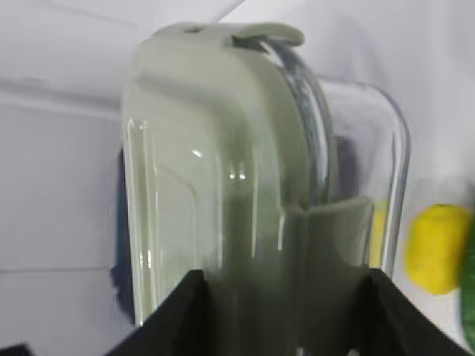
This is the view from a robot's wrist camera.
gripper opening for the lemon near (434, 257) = 3.8 centimeters
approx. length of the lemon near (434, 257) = 6.3 centimeters
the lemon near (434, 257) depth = 31.7 centimeters
